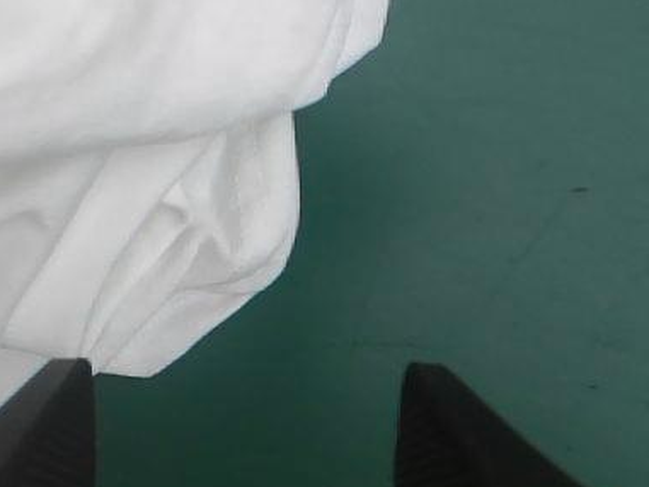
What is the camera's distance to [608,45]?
235 millimetres

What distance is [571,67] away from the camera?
9.26 inches

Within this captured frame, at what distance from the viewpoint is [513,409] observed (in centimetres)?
25.5

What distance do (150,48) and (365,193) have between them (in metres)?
0.08

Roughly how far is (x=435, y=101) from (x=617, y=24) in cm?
5.2

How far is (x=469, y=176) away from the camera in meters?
0.24

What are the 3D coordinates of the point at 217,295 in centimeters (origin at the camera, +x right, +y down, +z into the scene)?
(-3.0, 1.5, 23.8)

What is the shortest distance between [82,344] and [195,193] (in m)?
0.05

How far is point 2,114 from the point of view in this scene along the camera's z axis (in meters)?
0.17

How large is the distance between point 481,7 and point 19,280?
13.9 centimetres

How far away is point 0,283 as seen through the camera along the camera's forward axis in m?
0.19

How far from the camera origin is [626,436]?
259mm

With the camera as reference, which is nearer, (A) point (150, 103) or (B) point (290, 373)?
(A) point (150, 103)

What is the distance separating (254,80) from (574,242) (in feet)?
0.35

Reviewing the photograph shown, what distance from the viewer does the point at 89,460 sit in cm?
11.6

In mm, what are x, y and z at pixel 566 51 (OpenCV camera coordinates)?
(65, -52, 234)

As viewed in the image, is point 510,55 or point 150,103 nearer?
point 150,103

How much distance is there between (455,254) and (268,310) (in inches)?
2.18

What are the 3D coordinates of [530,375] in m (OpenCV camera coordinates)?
(0.059, 0.038, 0.253)

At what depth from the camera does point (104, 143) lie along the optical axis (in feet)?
0.59

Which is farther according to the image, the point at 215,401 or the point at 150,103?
the point at 215,401
